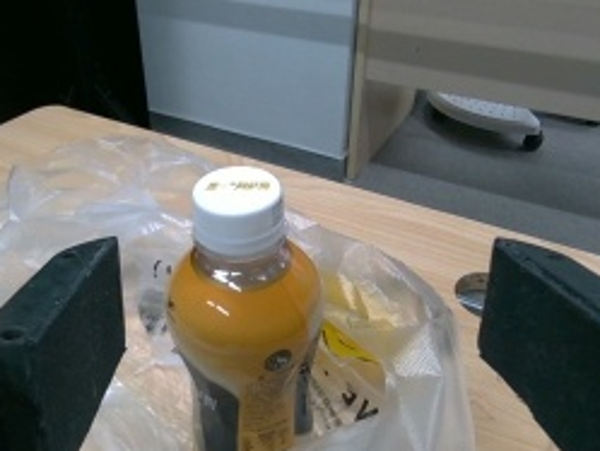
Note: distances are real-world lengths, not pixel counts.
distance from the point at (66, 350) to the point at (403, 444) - 16.0 centimeters
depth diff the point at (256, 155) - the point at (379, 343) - 145.7 centimeters
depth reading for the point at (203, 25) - 154.1 centimeters
